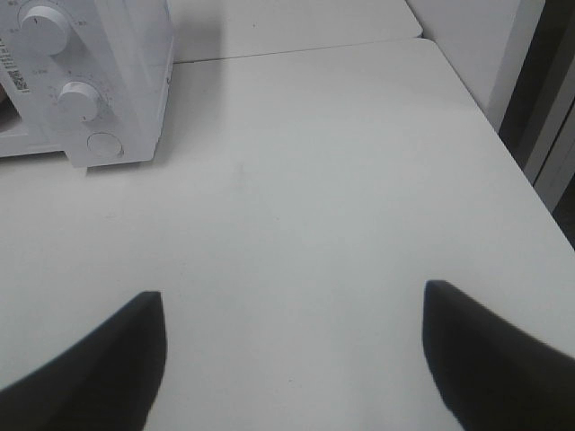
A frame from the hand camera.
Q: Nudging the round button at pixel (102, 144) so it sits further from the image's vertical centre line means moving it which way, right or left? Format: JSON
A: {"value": "left"}
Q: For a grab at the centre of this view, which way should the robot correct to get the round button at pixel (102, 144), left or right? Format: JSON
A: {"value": "left"}
